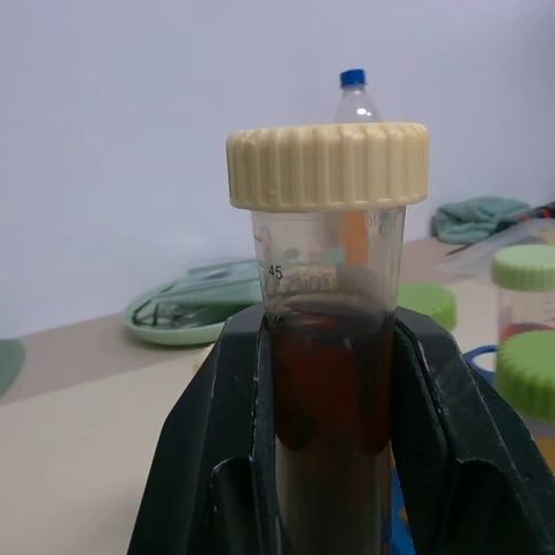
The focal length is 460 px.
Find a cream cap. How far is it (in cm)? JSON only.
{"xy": [345, 167], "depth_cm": 6.6}
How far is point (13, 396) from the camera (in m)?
0.408
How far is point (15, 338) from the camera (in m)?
0.540
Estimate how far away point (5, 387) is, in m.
0.425
